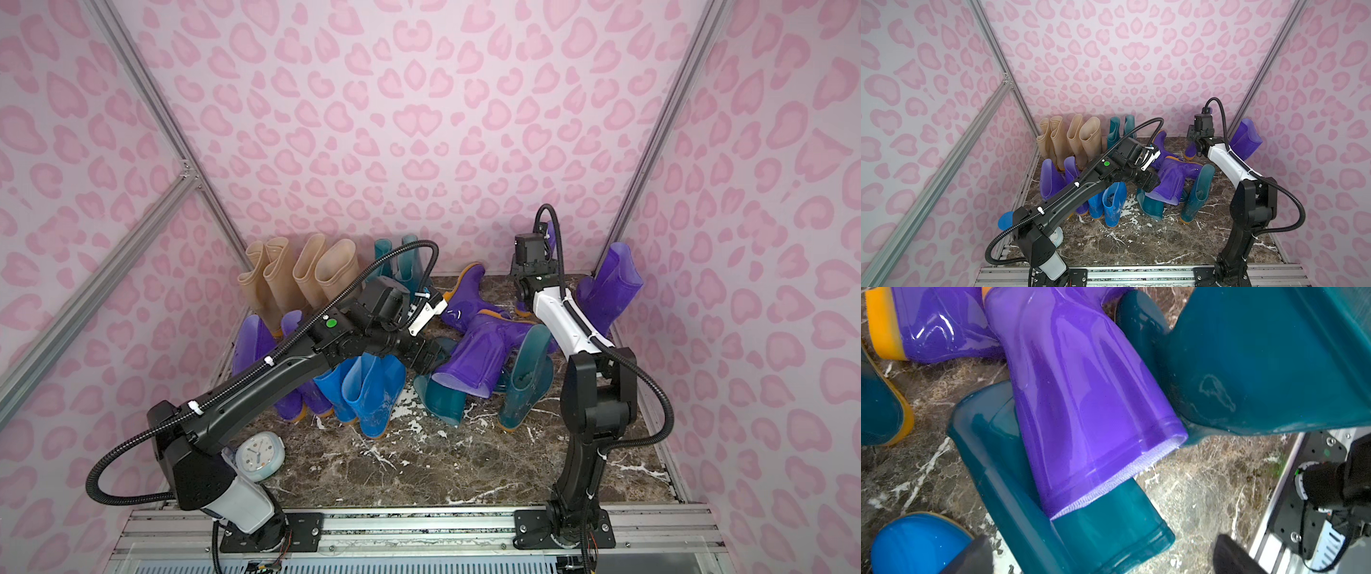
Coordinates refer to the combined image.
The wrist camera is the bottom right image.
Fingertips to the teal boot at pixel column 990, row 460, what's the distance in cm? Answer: It measures 16.2cm.
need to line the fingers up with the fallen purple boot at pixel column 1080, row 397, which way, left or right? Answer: Left, as far as I can tell.
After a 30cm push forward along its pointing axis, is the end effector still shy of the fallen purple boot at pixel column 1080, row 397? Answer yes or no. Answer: No.
